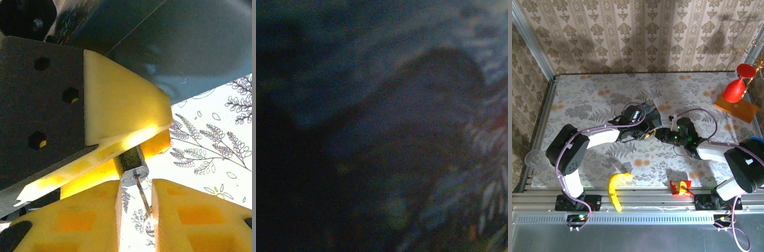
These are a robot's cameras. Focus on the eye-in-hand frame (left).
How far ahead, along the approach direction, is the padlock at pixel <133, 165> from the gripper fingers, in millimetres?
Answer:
~8 mm
